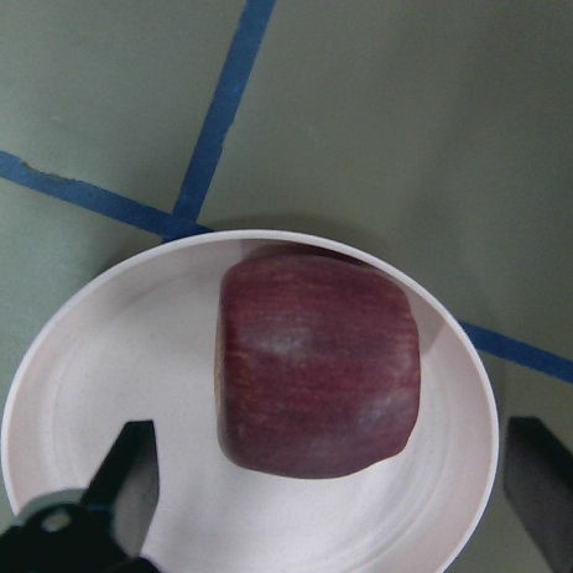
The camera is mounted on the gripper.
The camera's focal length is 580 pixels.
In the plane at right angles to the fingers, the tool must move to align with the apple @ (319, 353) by 2mm to the left and 19mm up.
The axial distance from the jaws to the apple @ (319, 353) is 14mm.
